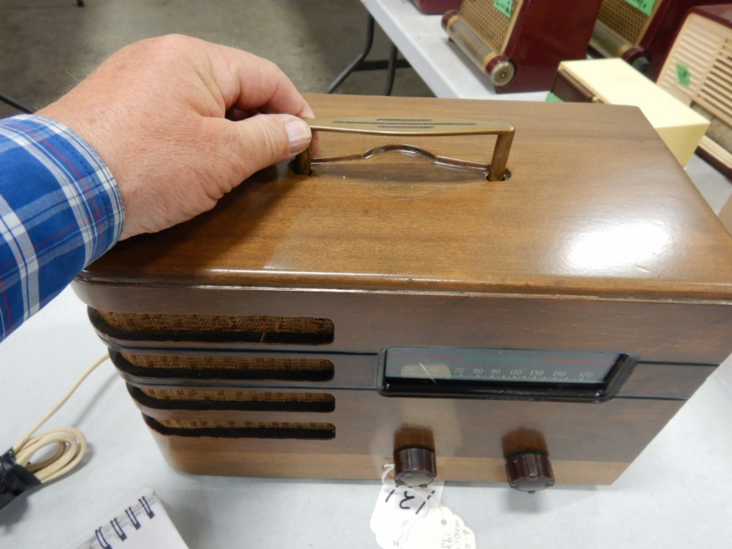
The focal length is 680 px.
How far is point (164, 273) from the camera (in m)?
0.310
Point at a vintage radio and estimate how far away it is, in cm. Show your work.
Location: (633, 93)
Endpoints: (560, 63), (702, 136)
Size in pixels = √((702 − 560)² + (136 − 63)²) = 160 px
True size ≈ 13.2 cm
Distance from the camera = focal length × true size / size in pixels = 680 × 13.2 / 160 = 56.1 cm
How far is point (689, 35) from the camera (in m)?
0.631
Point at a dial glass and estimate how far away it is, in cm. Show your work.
Location: (498, 365)
Endpoints: (386, 362), (617, 362)
Size in pixels = 617 − 386 = 231 px
True size ≈ 12.2 cm
Distance from the camera = focal length × true size / size in pixels = 680 × 12.2 / 231 = 35.9 cm
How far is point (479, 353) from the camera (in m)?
0.353
